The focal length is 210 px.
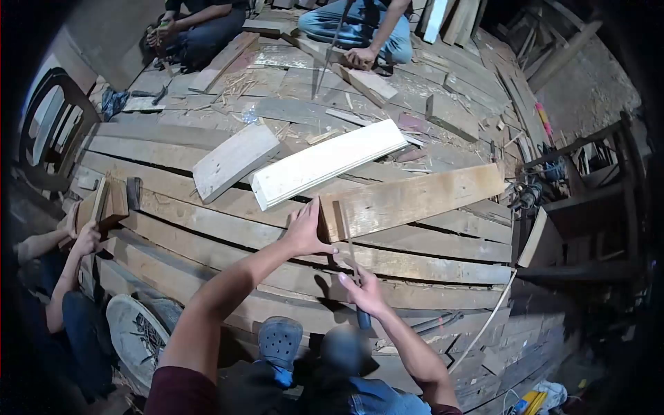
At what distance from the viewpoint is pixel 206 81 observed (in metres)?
0.695

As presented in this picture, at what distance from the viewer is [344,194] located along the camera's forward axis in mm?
506

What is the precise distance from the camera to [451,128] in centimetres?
81.1

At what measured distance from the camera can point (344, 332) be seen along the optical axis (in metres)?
0.484

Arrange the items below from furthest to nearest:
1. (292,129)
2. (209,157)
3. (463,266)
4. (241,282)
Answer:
(292,129) → (463,266) → (209,157) → (241,282)

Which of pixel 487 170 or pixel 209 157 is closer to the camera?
pixel 209 157

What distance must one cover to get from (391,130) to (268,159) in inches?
15.25

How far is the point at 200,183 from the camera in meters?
0.460

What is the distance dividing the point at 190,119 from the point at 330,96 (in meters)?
0.583

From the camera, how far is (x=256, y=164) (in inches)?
20.88

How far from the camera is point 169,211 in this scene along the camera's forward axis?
1.584 feet

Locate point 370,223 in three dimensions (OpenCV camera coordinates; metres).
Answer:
(0.080, 0.042, 0.505)

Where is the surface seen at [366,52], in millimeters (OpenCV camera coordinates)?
(119, -608, 679)

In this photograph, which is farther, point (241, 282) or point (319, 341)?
point (319, 341)

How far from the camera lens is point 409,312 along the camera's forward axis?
0.544m

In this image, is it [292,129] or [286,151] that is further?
[292,129]

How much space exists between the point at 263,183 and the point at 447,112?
32.50 inches

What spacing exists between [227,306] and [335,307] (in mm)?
384

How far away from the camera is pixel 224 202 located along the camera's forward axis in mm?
518

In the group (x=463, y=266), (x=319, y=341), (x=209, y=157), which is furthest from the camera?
(x=463, y=266)

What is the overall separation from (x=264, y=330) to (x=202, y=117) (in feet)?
2.535

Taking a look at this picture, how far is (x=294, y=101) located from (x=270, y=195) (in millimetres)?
442

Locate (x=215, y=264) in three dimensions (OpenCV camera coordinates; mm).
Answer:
(-325, 157, 489)
